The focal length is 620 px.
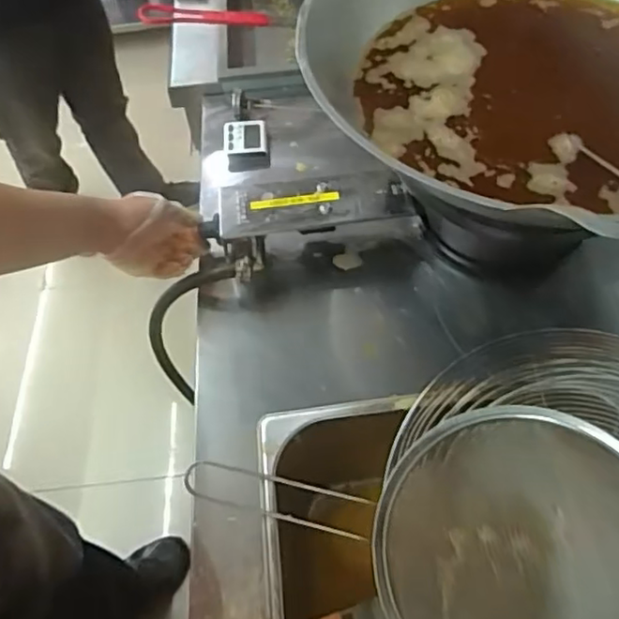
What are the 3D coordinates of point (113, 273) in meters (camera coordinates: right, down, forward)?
(-0.582, -0.121, 1.817)

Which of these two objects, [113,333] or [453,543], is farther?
[113,333]

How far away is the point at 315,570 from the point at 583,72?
1.915ft

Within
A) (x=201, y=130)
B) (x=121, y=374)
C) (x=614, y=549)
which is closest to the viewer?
(x=614, y=549)

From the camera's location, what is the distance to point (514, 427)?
52.8 centimetres

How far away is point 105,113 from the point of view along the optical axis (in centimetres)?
161.2

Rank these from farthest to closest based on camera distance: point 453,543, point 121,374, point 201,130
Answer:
point 121,374, point 201,130, point 453,543

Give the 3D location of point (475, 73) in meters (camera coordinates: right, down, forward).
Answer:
(0.187, -0.271, 0.670)

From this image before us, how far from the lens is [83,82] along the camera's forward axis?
1.46 metres

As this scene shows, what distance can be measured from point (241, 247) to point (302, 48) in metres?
0.30

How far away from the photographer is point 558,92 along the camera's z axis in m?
0.64

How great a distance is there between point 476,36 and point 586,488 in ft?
1.68

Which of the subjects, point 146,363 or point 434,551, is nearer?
point 434,551

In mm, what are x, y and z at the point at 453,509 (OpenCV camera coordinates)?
(121, 164, 548)

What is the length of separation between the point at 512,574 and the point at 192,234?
51.8 centimetres

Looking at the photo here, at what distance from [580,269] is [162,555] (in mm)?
1089

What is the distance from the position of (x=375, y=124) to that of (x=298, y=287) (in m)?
0.27

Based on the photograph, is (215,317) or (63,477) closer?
(215,317)

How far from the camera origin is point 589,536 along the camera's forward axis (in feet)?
1.64

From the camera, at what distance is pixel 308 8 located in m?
0.63

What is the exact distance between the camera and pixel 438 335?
2.516ft

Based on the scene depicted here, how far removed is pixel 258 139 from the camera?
91.5cm

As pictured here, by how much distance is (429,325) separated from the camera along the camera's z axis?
0.78 m
